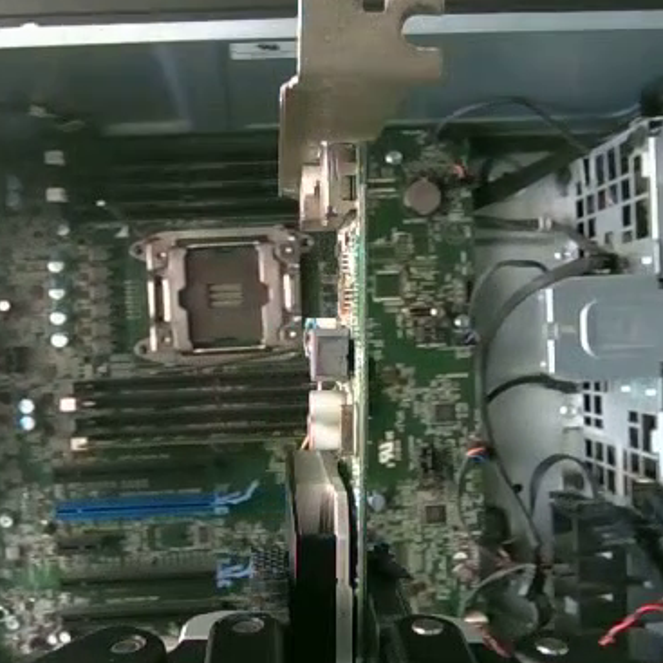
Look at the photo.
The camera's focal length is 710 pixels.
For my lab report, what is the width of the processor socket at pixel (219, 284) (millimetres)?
84 millimetres
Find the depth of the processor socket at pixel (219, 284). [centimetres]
40.0 centimetres
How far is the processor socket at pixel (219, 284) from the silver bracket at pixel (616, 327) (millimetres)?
206 millimetres
